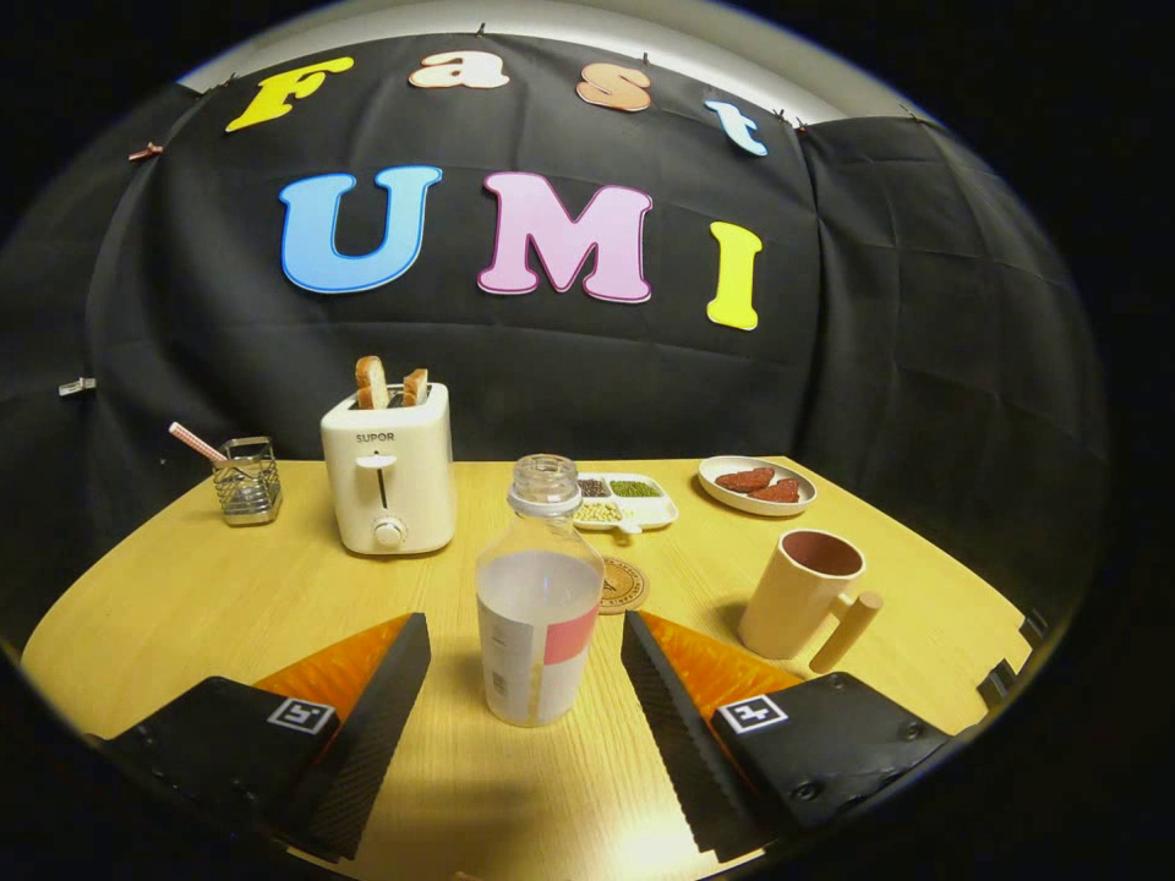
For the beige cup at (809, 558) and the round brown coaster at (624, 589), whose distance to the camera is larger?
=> My answer is the round brown coaster.
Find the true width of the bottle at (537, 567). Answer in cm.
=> 5.3 centimetres wide.
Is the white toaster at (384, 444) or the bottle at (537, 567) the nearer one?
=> The bottle, by the look of it.
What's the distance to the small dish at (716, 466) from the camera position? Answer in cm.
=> Estimated at 63.5 centimetres.
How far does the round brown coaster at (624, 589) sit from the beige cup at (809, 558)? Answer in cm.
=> approx 17.1 centimetres
